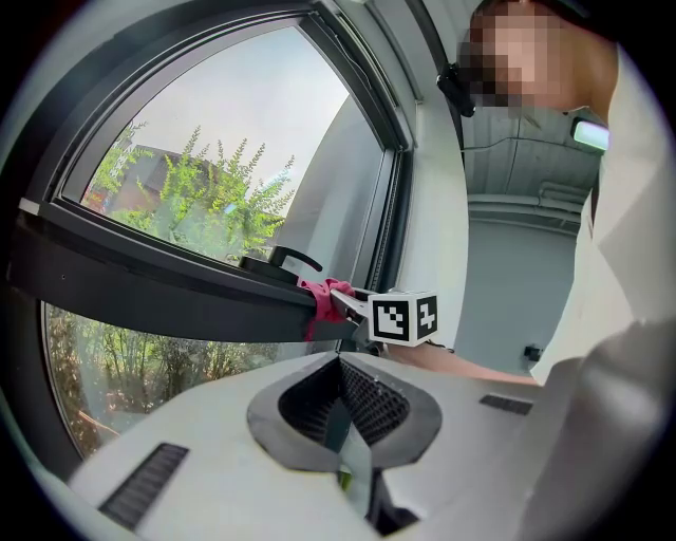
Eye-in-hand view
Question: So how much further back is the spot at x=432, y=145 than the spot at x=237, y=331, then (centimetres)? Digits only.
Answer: 39.0

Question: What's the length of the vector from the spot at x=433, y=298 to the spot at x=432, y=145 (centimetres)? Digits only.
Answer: 83.5

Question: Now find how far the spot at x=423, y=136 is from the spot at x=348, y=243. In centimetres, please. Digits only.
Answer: 73.4

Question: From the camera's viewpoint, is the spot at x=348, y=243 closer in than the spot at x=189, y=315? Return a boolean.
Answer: False

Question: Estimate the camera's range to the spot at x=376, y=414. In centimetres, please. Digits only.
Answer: 6.6

